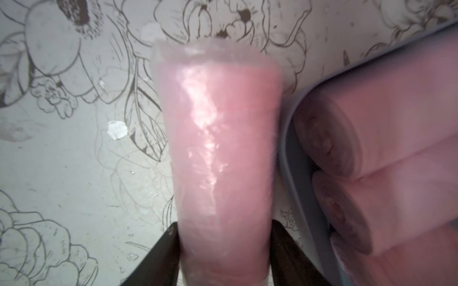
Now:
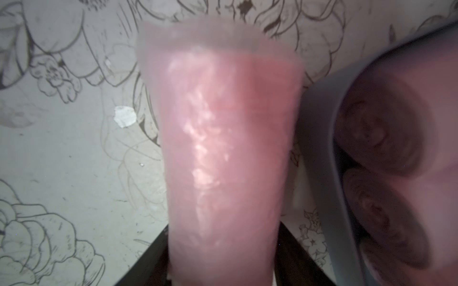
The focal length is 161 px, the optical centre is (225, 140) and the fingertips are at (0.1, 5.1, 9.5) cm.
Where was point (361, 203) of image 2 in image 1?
[326, 202]
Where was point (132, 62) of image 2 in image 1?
[124, 82]
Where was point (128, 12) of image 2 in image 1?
[120, 40]
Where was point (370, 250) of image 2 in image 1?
[337, 243]
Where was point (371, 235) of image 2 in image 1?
[335, 229]
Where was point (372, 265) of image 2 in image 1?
[340, 256]
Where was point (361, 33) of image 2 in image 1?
[320, 56]
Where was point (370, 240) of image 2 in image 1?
[336, 234]
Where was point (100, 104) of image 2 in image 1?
[95, 119]
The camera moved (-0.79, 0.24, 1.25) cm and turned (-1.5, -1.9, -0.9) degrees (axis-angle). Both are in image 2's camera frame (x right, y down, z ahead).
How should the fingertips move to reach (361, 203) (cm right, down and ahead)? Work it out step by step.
Match in image 1: (326, 202)
Lens distortion: small
With the camera's turn undone = (326, 202) rotated by (1.5, 1.9, 0.9) degrees = (332, 200)
Shift in x = 332 - 361 = -29 px
Pixels from centre = 332 - 225 = 107 px
Depth = (focal length * move right - pixels from centre * move ahead) / shift = (161 * (-0.79) - 107 * 1.25) / (-29) = (-127.19 - 133.75) / (-29) = -260.94 / (-29) = 9.0 cm
Right of the camera ≈ 7.6 cm
Down from the camera ≈ 3.3 cm
From the fingertips = (right, down, depth) - fingertips = (7.6, 3.3, 9.0) - (0.1, 5.1, 9.5) = (7.5, -1.8, -0.5) cm
Would closing now pinch that exact spot? no
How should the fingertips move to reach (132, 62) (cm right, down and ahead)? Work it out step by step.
Match in image 1: (124, 82)
Lens distortion: small
With the camera's turn undone = (124, 82) rotated by (1.5, 1.9, 0.9) degrees = (131, 77)
Shift in y = 77 - 62 = 15 px
Pixels from centre = 77 - 140 = -63 px
Depth = (focal length * move down - pixels from centre * move ahead) / shift = (161 * 0.24 - (-63) * 1.25) / 15 = (38.64 - (-78.75)) / 15 = 117.39 / 15 = 7.8 cm
Right of the camera ≈ -4.5 cm
Down from the camera ≈ -3.5 cm
From the fingertips = (right, down, depth) - fingertips = (-4.5, -3.5, 7.8) - (0.1, 5.1, 9.5) = (-4.6, -8.6, -1.7) cm
Would closing now pinch that exact spot? no
